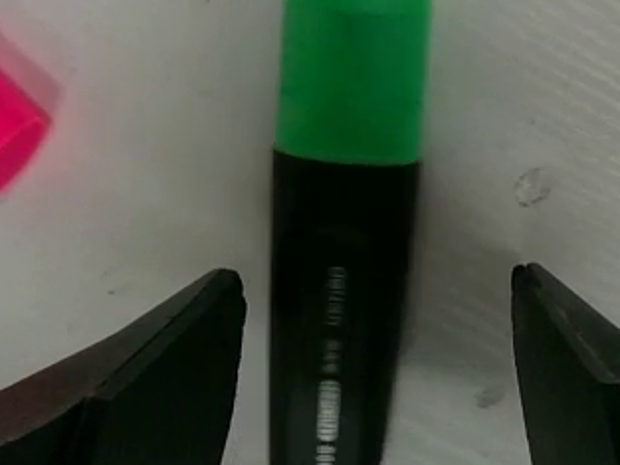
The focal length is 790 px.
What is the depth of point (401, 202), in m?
0.15
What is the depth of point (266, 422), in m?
0.17
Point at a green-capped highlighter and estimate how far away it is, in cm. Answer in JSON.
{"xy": [357, 28], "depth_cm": 13.4}
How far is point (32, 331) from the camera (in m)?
0.18
